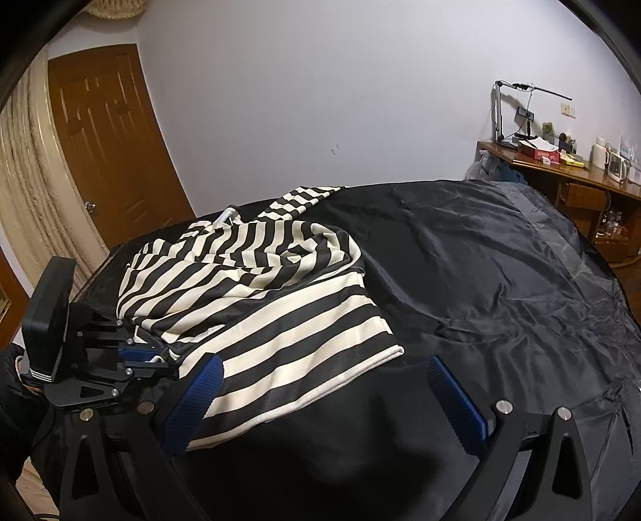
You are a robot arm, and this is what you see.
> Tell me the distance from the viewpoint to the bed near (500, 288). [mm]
Roughly 200 millimeters.
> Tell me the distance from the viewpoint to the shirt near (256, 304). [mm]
Roughly 232 millimeters.
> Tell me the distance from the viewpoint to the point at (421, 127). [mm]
Roughly 1181 millimeters.
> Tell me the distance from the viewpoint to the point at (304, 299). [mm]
Roughly 231 millimeters.
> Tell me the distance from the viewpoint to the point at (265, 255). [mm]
Roughly 298 millimeters.
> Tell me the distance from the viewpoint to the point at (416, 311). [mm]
Roughly 209 millimeters.
